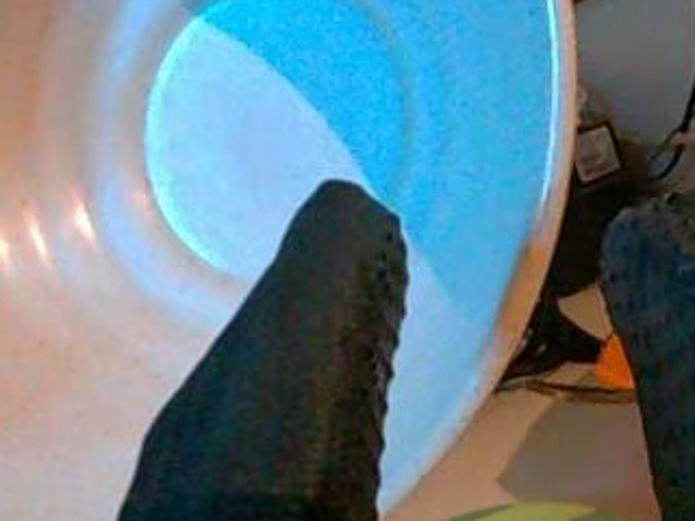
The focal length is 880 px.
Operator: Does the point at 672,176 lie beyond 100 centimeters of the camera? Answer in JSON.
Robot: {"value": false}
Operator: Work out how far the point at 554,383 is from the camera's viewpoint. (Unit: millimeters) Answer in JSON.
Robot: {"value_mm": 469}
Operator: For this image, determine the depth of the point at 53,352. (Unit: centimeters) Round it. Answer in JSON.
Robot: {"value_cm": 19}
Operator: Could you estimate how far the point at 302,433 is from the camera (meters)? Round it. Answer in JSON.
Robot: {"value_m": 0.07}
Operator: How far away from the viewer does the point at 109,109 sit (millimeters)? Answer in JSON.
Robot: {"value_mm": 201}
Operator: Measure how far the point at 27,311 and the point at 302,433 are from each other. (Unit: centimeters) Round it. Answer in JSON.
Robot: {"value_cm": 15}
